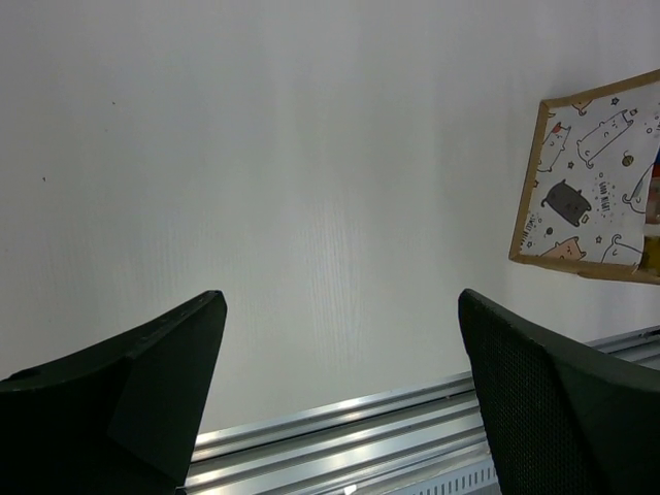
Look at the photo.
<question>Camera distance of the point at x=15, y=203?</question>
<answer>approx. 33.6 cm</answer>
<question>Camera distance of the point at x=359, y=164?</question>
<answer>approx. 44.6 cm</answer>
<question>Camera distance of the point at x=256, y=408?</question>
<answer>approx. 42.6 cm</answer>
<question>Camera distance of the point at x=319, y=171?</question>
<answer>approx. 43.0 cm</answer>
<question>Camera distance of the point at x=40, y=345?</question>
<answer>approx. 35.0 cm</answer>
